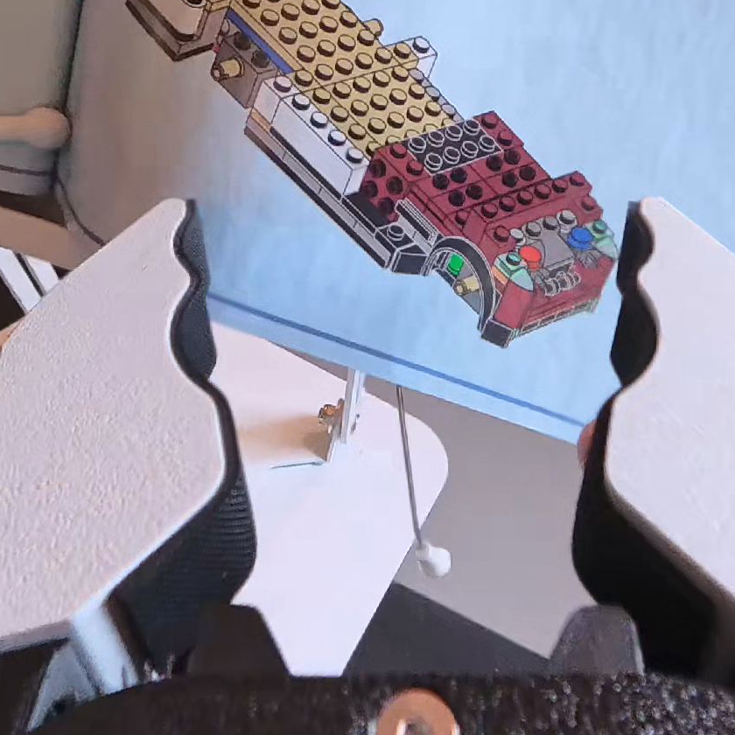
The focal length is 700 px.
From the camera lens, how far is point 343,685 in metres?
0.058

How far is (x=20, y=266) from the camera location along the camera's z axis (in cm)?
28.7

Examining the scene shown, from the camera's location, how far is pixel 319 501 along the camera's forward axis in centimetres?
32.9

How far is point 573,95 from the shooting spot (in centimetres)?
14.3

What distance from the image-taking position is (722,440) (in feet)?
0.253
